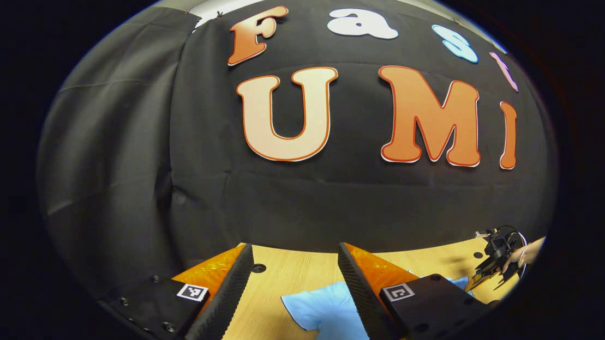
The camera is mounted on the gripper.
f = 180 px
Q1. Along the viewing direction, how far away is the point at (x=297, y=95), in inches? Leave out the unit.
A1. 18.7

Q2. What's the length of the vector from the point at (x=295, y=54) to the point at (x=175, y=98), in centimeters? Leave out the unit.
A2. 45.1

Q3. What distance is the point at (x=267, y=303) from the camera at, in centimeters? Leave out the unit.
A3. 32.6

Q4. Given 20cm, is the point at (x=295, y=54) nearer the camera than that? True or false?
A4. false

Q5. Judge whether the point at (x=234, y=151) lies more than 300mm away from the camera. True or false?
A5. true

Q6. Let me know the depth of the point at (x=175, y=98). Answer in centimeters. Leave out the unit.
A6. 46.1

